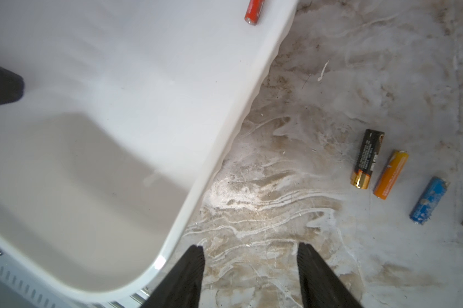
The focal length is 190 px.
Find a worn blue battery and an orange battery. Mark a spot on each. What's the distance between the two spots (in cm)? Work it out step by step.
Worn blue battery: pixel (436, 189), depth ≈ 16.0 cm
Orange battery: pixel (399, 157), depth ≈ 16.0 cm
Difference across the image ≈ 4.1 cm
Depth difference = 16.0 − 16.0 = 0.0 cm
Total distance = √(difference across the image² + depth difference²) = √(4.1² + 0.0²) = 4.1 cm
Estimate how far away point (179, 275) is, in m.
0.071
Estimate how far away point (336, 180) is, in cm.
17.9
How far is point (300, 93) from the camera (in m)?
0.171
